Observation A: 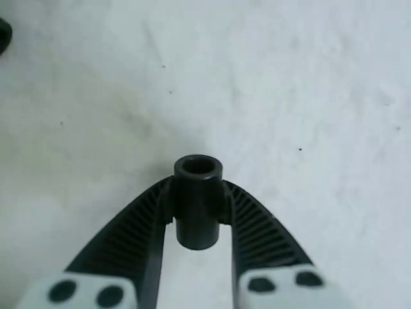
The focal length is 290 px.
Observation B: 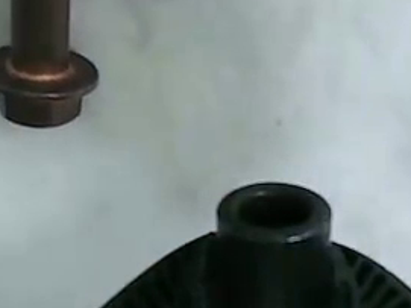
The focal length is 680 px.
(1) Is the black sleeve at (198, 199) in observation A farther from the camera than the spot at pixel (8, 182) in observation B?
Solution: No
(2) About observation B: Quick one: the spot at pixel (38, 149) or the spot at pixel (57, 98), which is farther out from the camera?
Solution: The spot at pixel (38, 149)
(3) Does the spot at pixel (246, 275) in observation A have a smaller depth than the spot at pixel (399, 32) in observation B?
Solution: Yes
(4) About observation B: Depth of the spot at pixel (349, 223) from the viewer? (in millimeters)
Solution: 153 millimeters
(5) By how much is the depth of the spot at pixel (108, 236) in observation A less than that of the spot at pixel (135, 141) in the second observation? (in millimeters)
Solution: 56 millimeters
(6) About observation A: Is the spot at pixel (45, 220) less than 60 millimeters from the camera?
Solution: No
